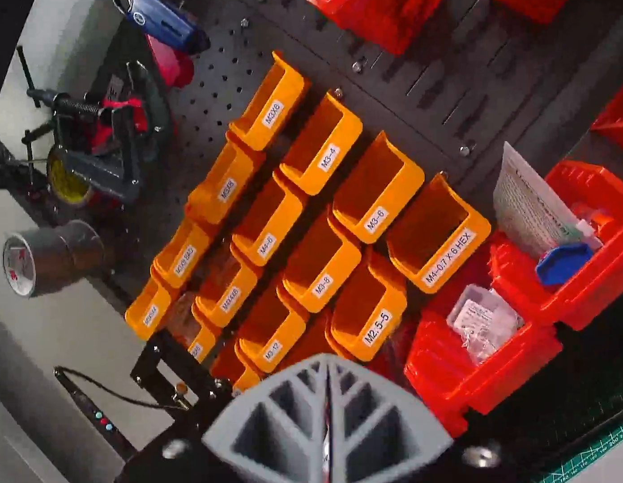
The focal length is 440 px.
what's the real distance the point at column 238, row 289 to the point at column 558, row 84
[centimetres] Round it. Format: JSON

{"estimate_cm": 40}

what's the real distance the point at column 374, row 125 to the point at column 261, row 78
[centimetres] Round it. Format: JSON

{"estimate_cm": 15}

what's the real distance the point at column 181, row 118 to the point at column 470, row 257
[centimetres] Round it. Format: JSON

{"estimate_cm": 41}

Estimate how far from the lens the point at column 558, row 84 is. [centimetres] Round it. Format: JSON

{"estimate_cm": 41}

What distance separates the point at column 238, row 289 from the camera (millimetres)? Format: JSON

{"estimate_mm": 503}

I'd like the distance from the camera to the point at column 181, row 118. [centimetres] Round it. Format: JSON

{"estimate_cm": 58}

